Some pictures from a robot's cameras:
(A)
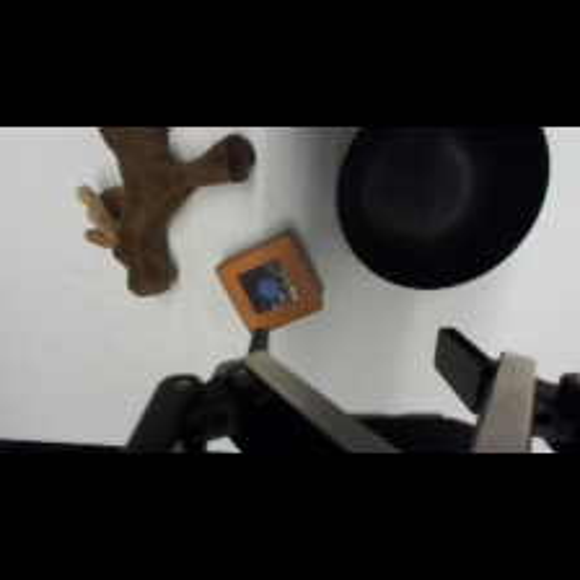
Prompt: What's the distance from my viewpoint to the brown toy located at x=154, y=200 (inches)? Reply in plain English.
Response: 11.9 in.

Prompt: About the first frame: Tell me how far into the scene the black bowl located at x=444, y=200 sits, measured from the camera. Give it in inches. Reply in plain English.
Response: 13.1 in or so.

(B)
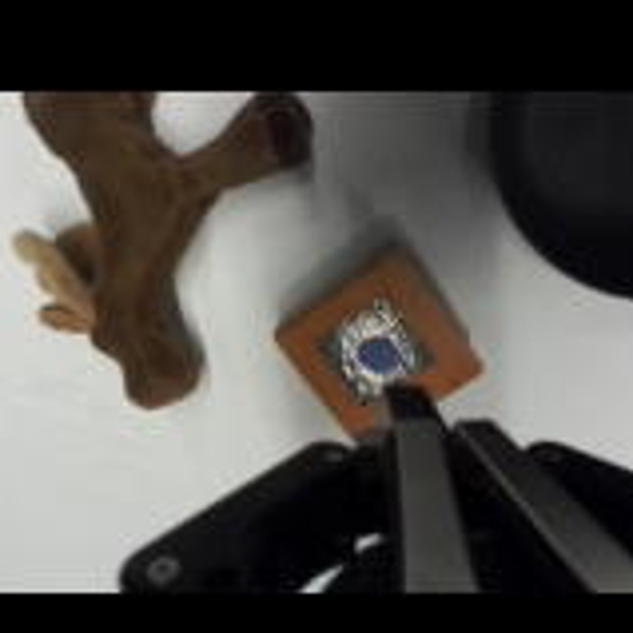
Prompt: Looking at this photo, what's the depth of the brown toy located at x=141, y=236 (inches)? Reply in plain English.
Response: Approximately 10.1 in.

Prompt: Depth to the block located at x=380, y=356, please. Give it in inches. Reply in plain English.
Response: Roughly 11.1 in from the viewpoint.

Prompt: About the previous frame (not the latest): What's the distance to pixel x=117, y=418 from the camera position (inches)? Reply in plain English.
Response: Pixel x=117, y=418 sits about 17.9 in away.

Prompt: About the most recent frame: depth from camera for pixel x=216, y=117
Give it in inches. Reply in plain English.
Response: Roughly 11.4 in.

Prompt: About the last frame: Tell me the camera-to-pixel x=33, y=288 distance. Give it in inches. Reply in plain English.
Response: Close to 12.6 in.

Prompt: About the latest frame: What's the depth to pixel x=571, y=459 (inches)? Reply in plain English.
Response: Close to 4.2 in.

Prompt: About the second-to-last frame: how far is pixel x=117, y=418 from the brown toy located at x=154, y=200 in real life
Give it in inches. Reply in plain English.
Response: The distance is about 13.1 in.

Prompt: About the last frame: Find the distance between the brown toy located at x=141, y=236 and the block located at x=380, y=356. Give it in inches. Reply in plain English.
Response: I get 5.8 in.

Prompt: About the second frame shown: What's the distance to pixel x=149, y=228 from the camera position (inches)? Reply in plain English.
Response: Close to 10.0 in.

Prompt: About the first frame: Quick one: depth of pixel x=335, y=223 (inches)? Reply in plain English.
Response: Estimated at 13.7 in.

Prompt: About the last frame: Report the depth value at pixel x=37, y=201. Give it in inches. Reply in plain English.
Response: It's 12.1 in away.

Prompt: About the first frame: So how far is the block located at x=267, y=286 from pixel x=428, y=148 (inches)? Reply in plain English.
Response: It's about 8.6 in.

